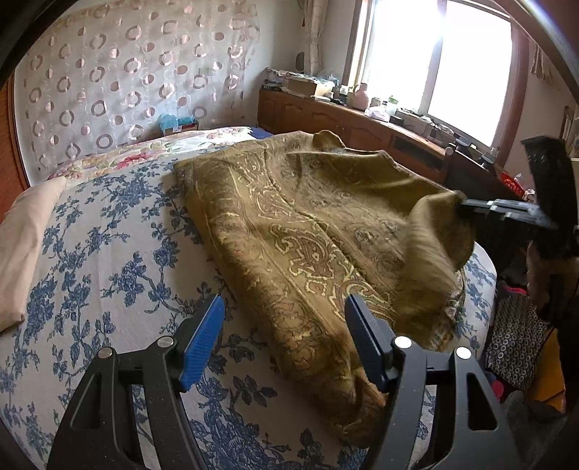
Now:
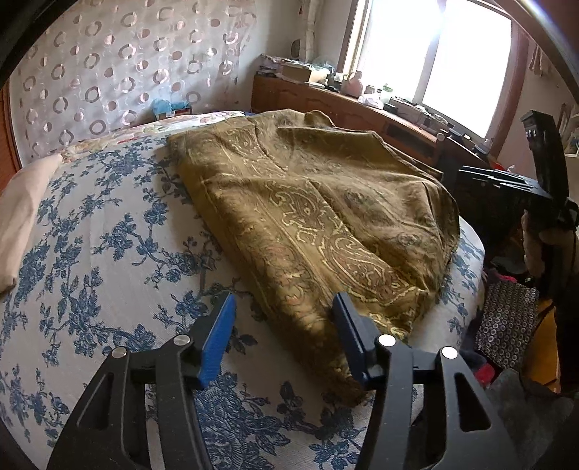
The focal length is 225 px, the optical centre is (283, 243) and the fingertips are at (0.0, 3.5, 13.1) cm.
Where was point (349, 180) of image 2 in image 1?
[358, 213]
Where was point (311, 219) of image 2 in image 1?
[321, 266]
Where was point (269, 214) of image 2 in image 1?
[275, 263]
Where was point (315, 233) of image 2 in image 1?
[324, 281]
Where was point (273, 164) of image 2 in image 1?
[279, 198]
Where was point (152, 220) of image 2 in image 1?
[163, 262]
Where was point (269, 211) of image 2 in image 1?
[276, 259]
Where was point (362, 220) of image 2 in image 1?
[373, 262]
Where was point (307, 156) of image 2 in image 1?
[315, 185]
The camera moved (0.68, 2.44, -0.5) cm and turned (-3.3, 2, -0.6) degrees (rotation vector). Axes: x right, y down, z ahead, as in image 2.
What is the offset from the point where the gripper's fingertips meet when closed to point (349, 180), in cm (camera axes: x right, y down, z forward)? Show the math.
Same point in image 1: (358, 213)
Lens distortion: too large to triangulate
Depth by eye ≈ 21.1 cm
Right of the camera ≈ 6.6 cm
Down from the camera ≈ -6.3 cm
Offset = (right, down, depth) - fingertips = (6.6, -6.3, 21.1) - (0.0, 3.5, 13.1) = (6.6, -9.8, 8.0) cm
Between the fingers? no
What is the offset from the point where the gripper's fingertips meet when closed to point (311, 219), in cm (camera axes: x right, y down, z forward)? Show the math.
Same point in image 1: (321, 266)
Lens distortion: small
With the camera's turn undone = (321, 266) rotated by (3.3, -2, 0.6) degrees = (313, 253)
Shift in y = 253 - 219 = 34 px
Pixels from centre = 253 - 243 = 10 px
Depth = (focal length * move down - pixels from centre * move ahead) / shift = (225 * 2.44 - 10 * (-0.5)) / 34 = (549 - (-5)) / 34 = 554 / 34 = 16.3 cm
Right of the camera = (x - centre x) * depth / focal length = (311 - 283) * 16.3 / 225 = 2.0 cm
Down from the camera = (y - centre y) * depth / focal length = (219 - 243) * 16.3 / 225 = -1.7 cm
Offset = (right, down, depth) - fingertips = (2.0, -1.7, 16.3) - (0.0, 3.5, 13.1) = (2.0, -5.2, 3.2) cm
Between the fingers? no
